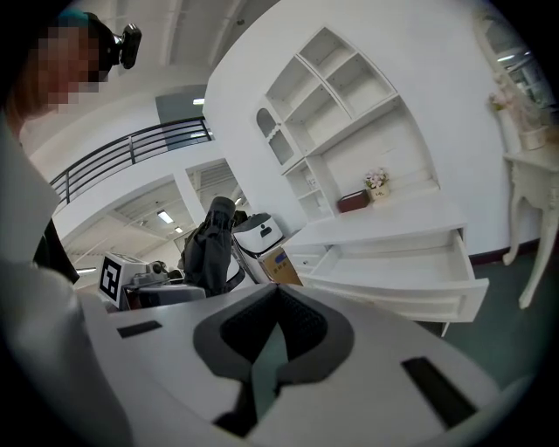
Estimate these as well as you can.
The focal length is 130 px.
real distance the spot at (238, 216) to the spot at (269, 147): 99 centimetres.
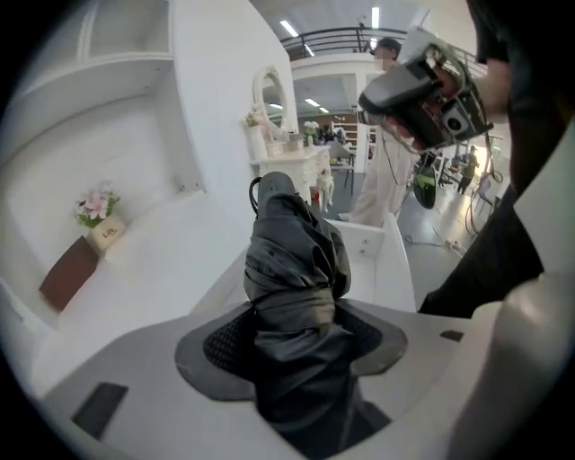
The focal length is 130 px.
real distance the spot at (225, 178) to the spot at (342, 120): 442 centimetres.
